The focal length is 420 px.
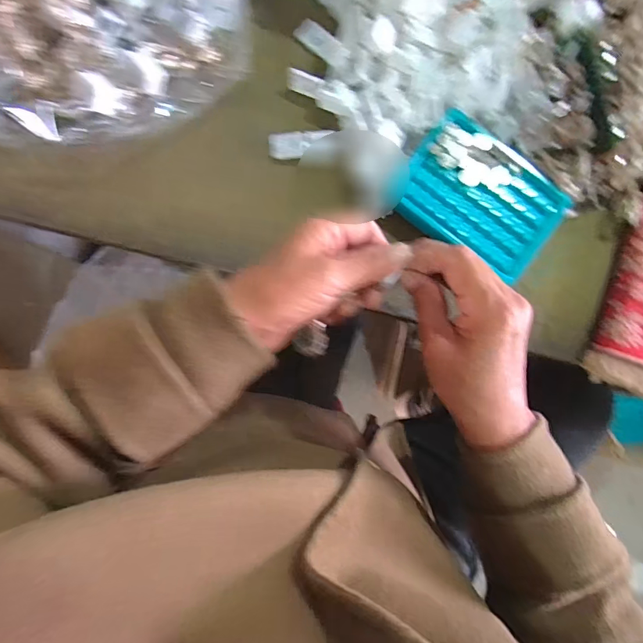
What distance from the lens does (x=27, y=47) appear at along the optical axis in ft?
0.961

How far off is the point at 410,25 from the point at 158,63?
0.200m

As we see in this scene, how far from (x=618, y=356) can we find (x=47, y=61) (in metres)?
0.498

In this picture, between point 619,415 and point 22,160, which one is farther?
point 619,415

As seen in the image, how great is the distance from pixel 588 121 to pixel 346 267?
259mm

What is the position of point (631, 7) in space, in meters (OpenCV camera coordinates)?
(0.250, -0.252, 0.337)

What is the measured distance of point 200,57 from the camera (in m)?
0.339

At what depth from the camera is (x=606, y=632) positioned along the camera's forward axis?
0.247 meters

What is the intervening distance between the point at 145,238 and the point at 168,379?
0.168m

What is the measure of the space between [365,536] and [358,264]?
16.7 centimetres

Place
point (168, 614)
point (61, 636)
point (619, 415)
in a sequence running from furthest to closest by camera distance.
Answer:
point (619, 415) → point (168, 614) → point (61, 636)

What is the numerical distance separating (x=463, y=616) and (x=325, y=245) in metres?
0.226

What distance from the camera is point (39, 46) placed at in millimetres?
298

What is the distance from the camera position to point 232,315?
9.38 inches

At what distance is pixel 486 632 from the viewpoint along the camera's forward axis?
0.206 metres

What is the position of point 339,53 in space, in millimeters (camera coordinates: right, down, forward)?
(15, -224, 353)

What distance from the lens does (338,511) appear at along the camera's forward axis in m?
0.244

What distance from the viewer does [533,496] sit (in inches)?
9.89

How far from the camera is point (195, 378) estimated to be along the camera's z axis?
24.4 centimetres

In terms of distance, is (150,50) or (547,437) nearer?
(547,437)

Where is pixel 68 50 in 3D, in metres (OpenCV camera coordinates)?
(-0.180, -0.192, 0.302)

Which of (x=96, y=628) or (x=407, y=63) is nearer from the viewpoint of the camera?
(x=96, y=628)

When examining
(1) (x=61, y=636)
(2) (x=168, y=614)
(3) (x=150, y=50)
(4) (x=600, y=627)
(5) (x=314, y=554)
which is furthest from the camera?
(3) (x=150, y=50)
